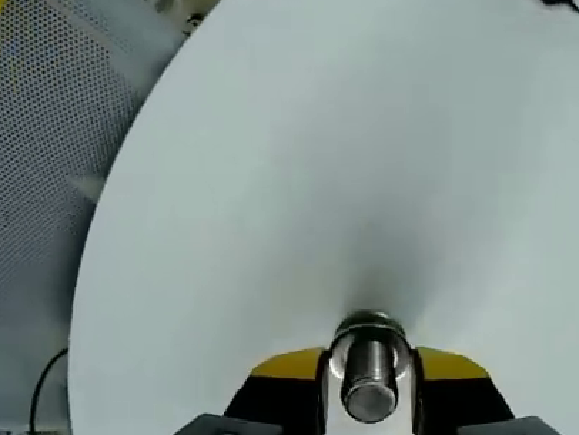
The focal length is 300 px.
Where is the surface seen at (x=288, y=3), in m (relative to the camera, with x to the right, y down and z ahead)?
(-0.009, -0.149, 0.174)

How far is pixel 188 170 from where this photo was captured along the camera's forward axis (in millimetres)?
182

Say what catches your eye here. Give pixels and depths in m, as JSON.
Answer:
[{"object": "table", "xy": [452, 133], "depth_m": 0.143}, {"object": "upright threaded stud", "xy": [368, 381], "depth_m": 0.081}, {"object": "metal washer", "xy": [368, 327], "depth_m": 0.126}]

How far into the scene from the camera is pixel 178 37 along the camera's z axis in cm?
19.4

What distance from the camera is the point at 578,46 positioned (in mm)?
116

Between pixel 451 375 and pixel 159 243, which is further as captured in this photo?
pixel 159 243

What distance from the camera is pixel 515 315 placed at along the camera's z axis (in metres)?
0.127

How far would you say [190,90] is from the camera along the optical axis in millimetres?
187

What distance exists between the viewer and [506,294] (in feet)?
0.426

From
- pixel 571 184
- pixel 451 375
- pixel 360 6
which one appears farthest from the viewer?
pixel 360 6

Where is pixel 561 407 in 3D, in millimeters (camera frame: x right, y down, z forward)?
(174, 136, 110)

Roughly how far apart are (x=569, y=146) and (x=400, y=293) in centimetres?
14.3

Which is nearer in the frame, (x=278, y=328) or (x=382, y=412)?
(x=382, y=412)

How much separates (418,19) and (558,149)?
0.402 feet

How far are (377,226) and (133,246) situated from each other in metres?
0.163

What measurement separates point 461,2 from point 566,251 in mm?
182

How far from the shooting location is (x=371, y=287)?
150mm

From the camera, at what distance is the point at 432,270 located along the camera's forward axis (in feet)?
0.467
